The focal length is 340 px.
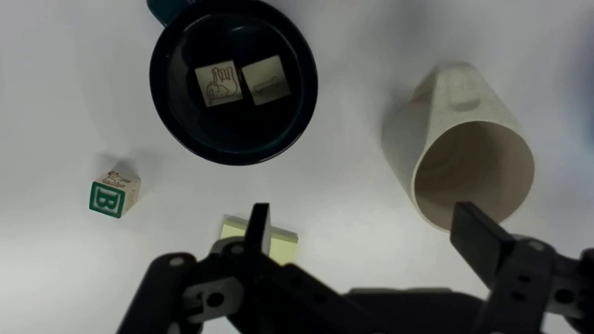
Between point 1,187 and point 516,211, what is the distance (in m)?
0.464

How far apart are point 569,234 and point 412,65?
242 mm

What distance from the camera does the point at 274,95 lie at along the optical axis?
0.254m

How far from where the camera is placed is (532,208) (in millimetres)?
336

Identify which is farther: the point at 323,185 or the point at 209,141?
the point at 323,185

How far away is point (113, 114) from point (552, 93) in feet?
1.285

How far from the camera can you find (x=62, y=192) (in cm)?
34.8

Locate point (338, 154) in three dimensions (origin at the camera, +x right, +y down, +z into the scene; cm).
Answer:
(3.7, -1.4, 32.2)

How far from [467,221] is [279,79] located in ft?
0.531

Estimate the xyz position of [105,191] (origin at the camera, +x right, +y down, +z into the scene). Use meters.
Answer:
(-0.176, 0.020, 0.307)

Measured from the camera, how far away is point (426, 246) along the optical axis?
35.7 centimetres

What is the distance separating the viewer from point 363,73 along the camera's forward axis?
29.5 cm

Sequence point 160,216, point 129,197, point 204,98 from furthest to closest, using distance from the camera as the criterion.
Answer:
point 160,216 > point 129,197 > point 204,98

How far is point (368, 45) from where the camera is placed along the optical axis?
11.26 inches

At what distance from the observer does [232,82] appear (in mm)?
253

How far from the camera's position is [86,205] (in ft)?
1.156

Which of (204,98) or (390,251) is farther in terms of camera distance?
(390,251)

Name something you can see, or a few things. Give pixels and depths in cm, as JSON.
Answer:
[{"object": "small letter block", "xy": [113, 195], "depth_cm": 30.8}]
